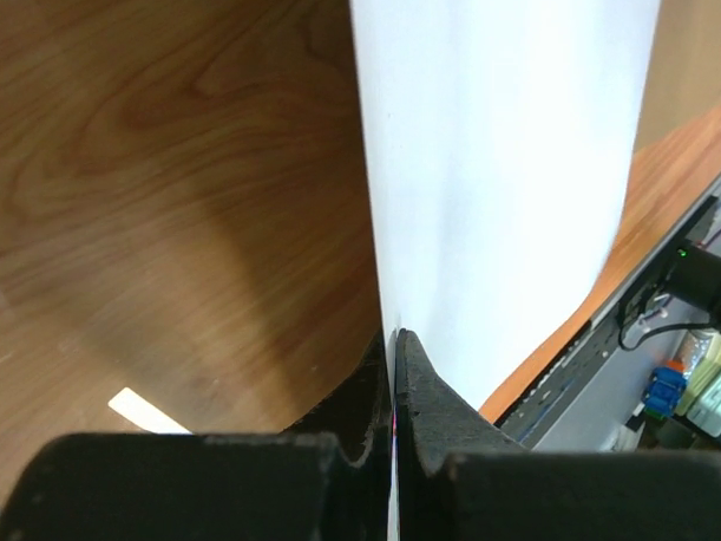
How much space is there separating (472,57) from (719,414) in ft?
13.366

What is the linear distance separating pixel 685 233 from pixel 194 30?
0.583 meters

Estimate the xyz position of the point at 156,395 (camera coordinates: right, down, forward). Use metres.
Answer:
(-0.075, 0.046, 0.192)

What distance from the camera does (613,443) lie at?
0.907m

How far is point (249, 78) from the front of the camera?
158 mm

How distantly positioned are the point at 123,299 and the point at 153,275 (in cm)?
1.2

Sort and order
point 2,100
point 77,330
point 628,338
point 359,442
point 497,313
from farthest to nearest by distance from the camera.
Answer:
point 628,338, point 497,313, point 77,330, point 2,100, point 359,442

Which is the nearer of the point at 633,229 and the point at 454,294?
the point at 454,294

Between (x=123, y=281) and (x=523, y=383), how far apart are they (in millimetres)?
369

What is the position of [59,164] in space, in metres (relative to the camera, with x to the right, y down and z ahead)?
(-0.078, -0.027, 0.138)

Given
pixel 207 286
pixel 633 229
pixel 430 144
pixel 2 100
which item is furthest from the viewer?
pixel 633 229

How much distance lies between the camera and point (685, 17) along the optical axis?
315 mm

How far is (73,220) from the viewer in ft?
0.479

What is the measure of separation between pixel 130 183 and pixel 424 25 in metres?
0.110

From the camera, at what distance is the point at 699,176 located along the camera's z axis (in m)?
0.508

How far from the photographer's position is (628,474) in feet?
0.102

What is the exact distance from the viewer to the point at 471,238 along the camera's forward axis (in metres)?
0.256

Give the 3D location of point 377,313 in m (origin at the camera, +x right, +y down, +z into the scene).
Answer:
(0.009, 0.022, 0.256)

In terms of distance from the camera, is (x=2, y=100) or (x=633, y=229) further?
(x=633, y=229)

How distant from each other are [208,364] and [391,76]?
12.7cm

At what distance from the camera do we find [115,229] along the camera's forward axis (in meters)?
0.154

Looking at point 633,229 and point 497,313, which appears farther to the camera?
point 633,229

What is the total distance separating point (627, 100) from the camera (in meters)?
0.317
